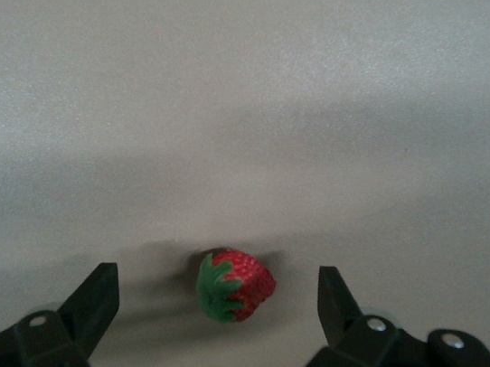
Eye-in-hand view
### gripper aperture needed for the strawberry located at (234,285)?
Best guess: 3.3 cm.

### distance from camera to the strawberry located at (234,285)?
Somewhere near 14.8 cm.

